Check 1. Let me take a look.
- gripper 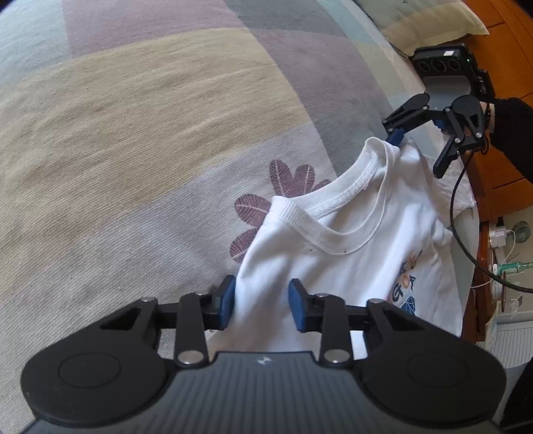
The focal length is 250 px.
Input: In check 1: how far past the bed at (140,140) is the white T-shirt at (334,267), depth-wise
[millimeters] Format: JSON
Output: {"answer_mm": 64}
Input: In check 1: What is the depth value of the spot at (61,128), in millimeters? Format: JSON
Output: {"answer_mm": 92}
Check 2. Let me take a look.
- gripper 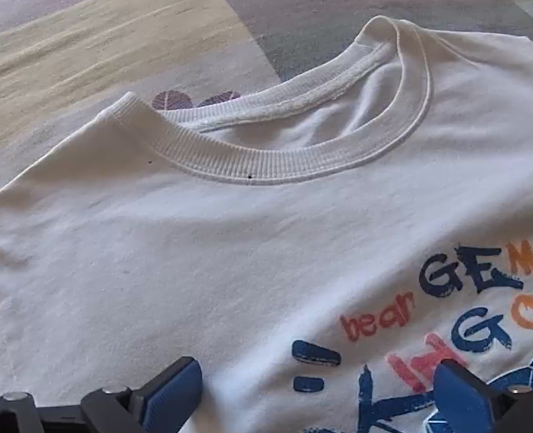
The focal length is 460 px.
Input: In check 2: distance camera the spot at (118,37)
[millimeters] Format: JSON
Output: {"answer_mm": 265}
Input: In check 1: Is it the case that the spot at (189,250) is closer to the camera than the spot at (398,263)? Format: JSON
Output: {"answer": true}
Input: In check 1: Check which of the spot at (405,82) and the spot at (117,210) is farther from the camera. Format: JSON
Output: {"answer": "spot at (405,82)"}
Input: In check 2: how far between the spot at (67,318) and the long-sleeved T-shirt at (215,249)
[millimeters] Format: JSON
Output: {"answer_mm": 65}
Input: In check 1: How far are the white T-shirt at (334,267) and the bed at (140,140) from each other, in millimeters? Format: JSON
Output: {"answer_mm": 159}
